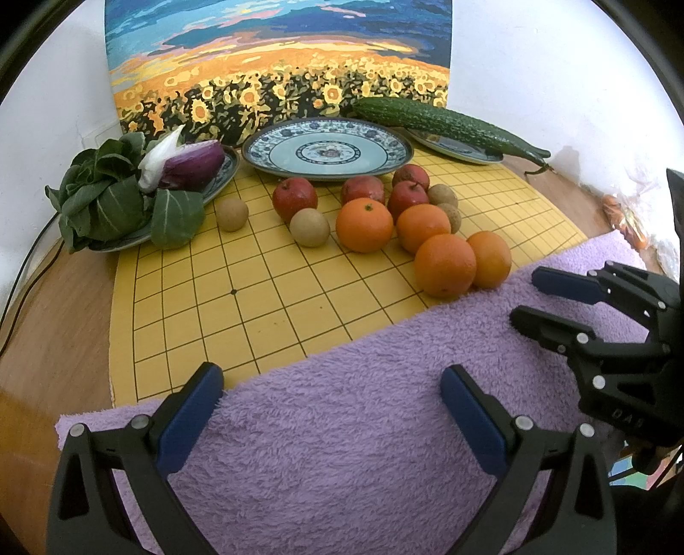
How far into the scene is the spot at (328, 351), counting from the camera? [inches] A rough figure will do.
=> 5 inches.
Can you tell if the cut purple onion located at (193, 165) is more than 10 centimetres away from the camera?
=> Yep.
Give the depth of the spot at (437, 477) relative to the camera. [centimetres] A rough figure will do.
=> 8 centimetres.
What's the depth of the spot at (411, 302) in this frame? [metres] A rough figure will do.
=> 0.14 metres.
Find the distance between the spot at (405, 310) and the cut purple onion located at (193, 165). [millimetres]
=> 179 millimetres.
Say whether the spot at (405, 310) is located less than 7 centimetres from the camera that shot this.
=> Nope.
